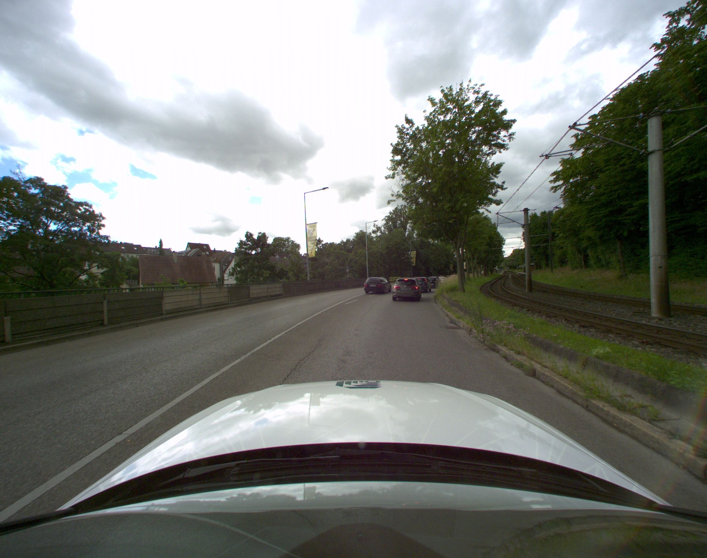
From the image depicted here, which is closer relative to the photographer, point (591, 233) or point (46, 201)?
point (46, 201)

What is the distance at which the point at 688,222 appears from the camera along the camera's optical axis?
1612cm

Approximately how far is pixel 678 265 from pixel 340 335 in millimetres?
24566

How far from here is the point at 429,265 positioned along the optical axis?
7917 centimetres

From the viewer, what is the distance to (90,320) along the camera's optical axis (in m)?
7.57

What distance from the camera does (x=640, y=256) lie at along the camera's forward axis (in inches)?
873

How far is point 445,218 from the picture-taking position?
51.7 feet

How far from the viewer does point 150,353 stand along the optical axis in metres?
5.69

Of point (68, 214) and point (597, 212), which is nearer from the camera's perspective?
point (68, 214)

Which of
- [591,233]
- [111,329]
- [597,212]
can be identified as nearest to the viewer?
[111,329]

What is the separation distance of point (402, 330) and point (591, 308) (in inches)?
370

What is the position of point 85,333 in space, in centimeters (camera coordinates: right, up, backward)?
(-681, -137, -697)

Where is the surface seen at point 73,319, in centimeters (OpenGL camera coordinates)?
(-730, -104, -716)

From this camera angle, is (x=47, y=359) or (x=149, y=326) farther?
(x=149, y=326)

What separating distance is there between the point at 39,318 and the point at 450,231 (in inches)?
695

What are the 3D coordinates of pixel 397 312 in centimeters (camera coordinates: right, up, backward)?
(190, -146, -1191)

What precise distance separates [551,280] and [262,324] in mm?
39993

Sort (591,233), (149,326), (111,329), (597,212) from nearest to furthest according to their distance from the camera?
(111,329) → (149,326) → (597,212) → (591,233)

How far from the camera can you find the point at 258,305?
15.0m

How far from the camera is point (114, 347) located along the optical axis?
6.02m

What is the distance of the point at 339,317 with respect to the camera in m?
10.5

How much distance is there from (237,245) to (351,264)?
1114 inches

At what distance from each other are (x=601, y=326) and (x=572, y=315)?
3521mm
